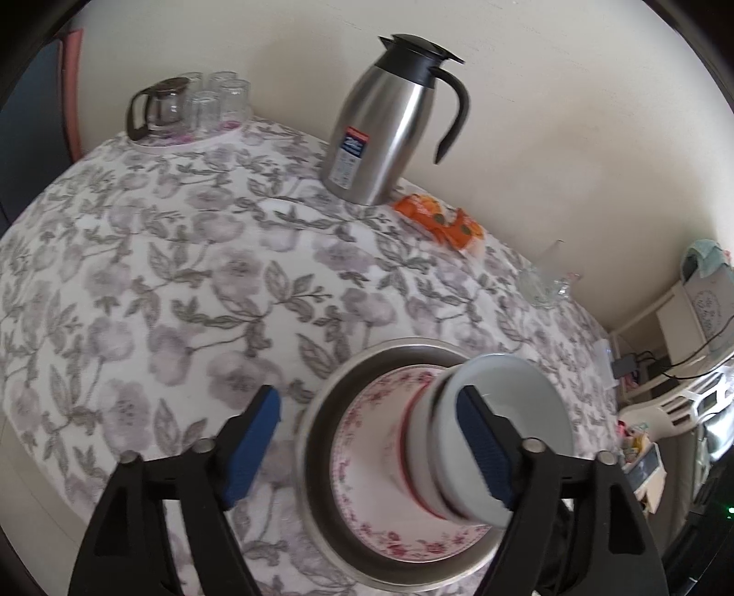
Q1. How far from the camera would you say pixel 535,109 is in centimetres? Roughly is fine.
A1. 33

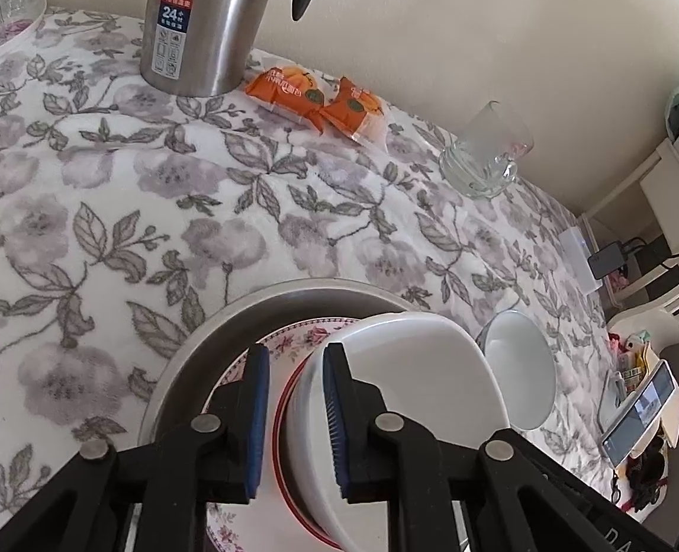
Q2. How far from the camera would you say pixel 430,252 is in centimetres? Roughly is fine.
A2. 38

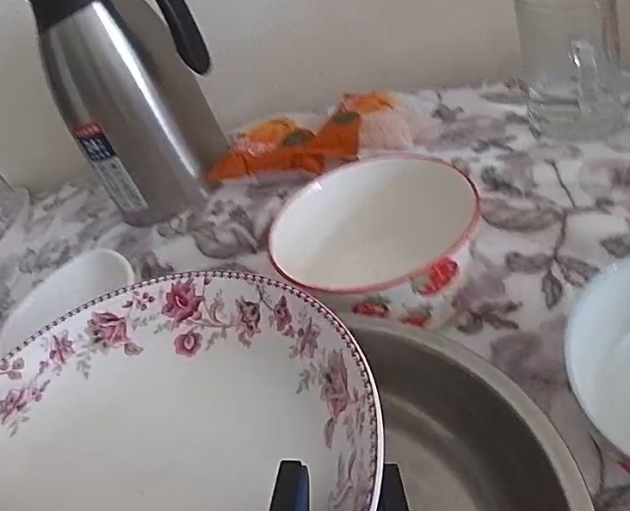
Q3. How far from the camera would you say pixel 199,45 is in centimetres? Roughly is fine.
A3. 40

